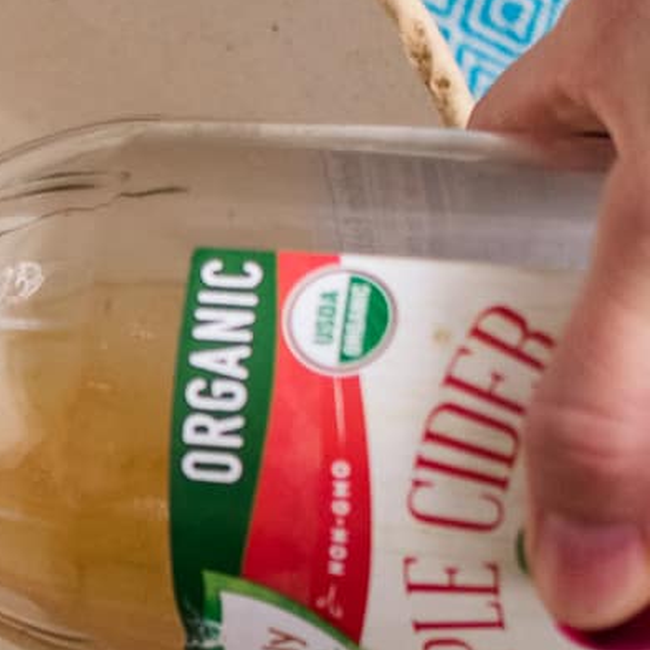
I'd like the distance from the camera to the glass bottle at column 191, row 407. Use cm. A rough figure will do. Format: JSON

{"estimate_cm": 43}

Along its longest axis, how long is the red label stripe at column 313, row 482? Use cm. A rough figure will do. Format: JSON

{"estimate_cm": 5}

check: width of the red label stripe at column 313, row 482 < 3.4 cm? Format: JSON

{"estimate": true}

